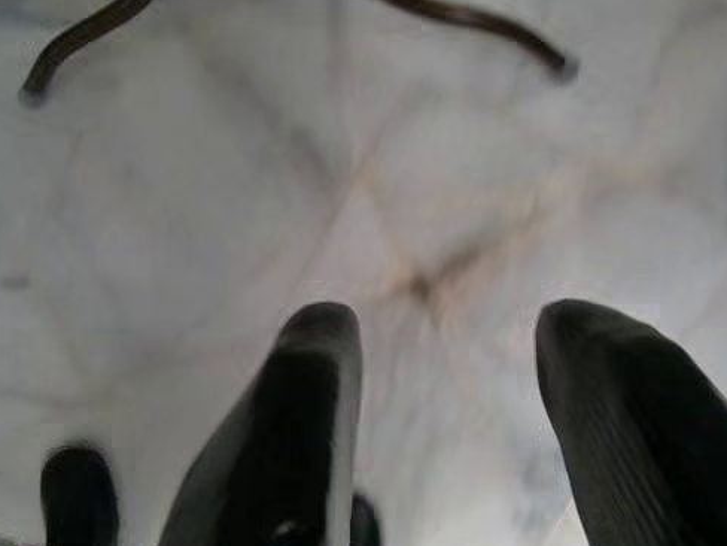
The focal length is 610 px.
Q1. The spot at pixel (42, 370) is less than 30 cm from camera, true? Reply YES or NO.
A1. NO

Q2. depth check: the spot at pixel (249, 41) vs the spot at pixel (720, 311), which is farther
A2. The spot at pixel (249, 41), by depth.

Q3. The spot at pixel (249, 41) is how far from the spot at pixel (42, 370)? Use cm.
A3. Roughly 49.7 cm.

Q4. Say the depth of the spot at pixel (650, 305). Use cm.
A4. 68.7 cm, roughly.

